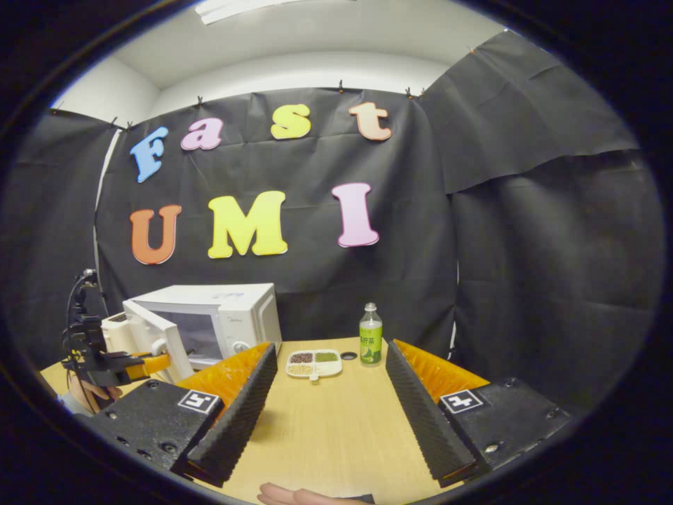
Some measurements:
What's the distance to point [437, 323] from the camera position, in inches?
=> 34.9in
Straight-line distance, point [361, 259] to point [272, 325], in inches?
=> 17.9in
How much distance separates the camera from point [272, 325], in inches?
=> 25.6in
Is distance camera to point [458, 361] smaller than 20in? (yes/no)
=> no
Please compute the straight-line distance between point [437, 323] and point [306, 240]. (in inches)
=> 27.8in
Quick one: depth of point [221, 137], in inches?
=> 34.3in
